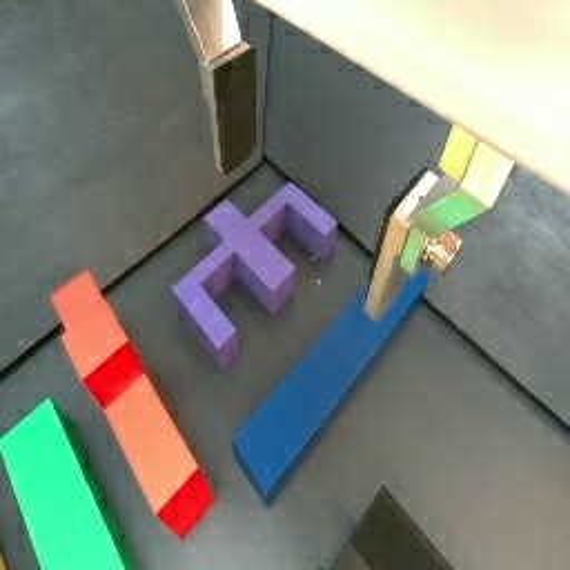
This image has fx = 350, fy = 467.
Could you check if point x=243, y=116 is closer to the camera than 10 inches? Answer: Yes.
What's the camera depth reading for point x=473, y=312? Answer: Around 12.4 inches.
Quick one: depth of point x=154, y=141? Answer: Around 14.1 inches.
